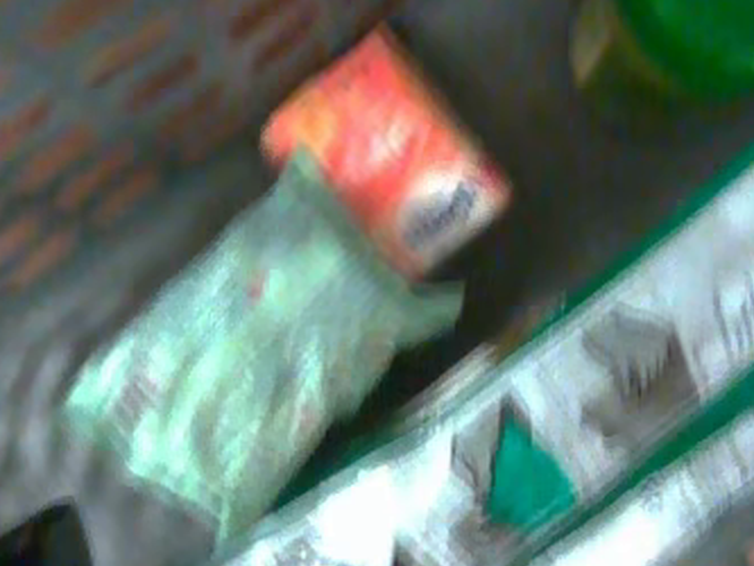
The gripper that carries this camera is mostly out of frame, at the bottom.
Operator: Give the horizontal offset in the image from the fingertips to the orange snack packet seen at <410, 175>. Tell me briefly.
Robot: Probably 0.5 cm to the left.
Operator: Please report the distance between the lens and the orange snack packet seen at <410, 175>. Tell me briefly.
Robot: Close to 25.1 cm.
